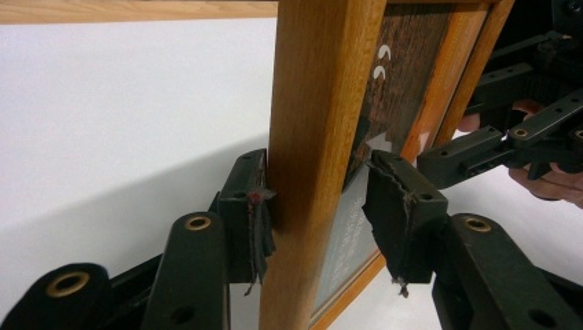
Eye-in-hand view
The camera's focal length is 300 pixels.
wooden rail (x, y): <322, 103>
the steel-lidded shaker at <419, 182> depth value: Not visible.
